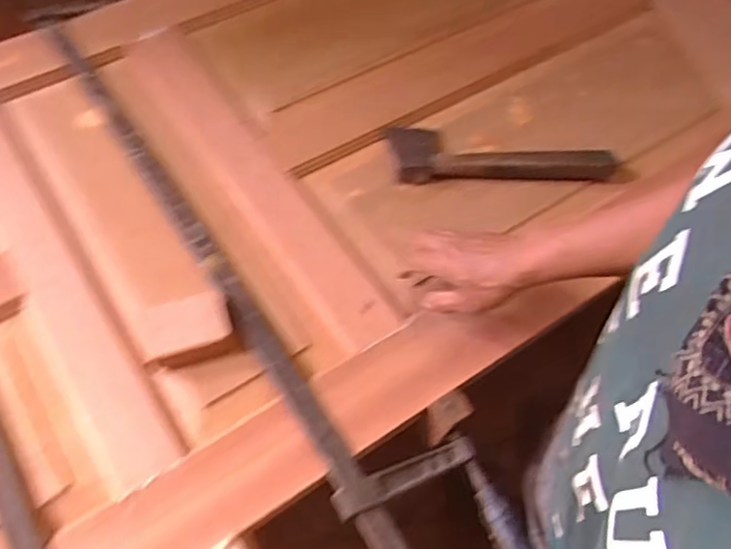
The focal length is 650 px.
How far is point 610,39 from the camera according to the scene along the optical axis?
1073mm

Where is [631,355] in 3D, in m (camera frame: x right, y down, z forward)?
(0.154, 0.047, 0.378)

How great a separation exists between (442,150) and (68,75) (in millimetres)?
562

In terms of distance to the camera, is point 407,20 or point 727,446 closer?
point 727,446

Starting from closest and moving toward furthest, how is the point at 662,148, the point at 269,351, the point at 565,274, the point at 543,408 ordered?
the point at 565,274, the point at 269,351, the point at 662,148, the point at 543,408

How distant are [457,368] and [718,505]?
49.1cm

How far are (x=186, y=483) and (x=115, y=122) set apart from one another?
50.7cm

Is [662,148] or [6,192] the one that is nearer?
[6,192]

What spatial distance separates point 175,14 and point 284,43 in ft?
0.60

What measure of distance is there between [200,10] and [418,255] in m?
0.60

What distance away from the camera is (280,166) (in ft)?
2.93

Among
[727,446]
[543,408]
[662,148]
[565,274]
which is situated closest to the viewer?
[727,446]

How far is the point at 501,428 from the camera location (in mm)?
1435

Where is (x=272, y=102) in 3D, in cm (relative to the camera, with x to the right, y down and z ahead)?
(-13.5, -25.0, 94.9)

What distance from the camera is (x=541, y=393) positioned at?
1440 millimetres

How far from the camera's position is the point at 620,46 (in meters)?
1.07

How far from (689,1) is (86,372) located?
1.14m

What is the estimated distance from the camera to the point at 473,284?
68.2 cm

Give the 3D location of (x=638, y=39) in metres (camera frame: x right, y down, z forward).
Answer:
(0.453, -0.390, 1.078)

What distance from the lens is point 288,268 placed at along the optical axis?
81.2 centimetres

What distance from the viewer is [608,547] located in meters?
0.33

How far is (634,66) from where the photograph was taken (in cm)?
105.3

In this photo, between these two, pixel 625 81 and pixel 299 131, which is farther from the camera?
pixel 625 81
